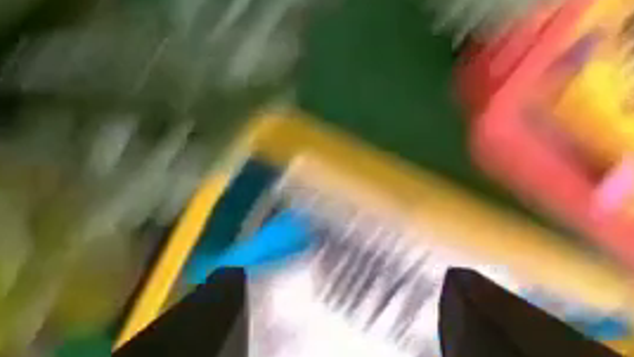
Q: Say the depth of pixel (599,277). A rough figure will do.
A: 19 cm
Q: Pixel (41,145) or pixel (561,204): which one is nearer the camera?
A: pixel (41,145)
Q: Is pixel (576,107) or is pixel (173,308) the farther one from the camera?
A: pixel (576,107)
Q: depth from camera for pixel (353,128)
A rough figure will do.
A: 22 cm
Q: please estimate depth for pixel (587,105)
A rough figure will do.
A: 21 cm
